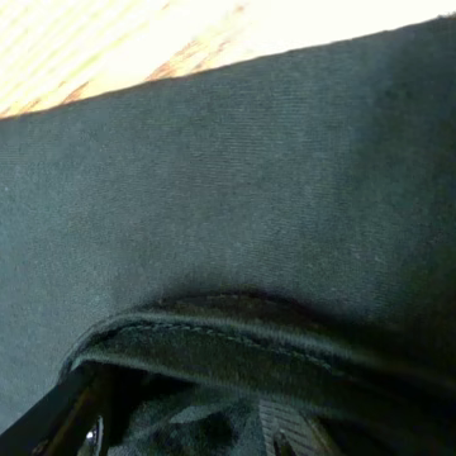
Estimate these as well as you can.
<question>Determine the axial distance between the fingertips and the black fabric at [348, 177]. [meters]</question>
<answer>0.010 m</answer>
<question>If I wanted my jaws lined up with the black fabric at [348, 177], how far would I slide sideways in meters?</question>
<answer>Right 0.034 m</answer>
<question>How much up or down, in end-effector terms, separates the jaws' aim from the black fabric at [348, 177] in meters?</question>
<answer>Up 0.045 m</answer>
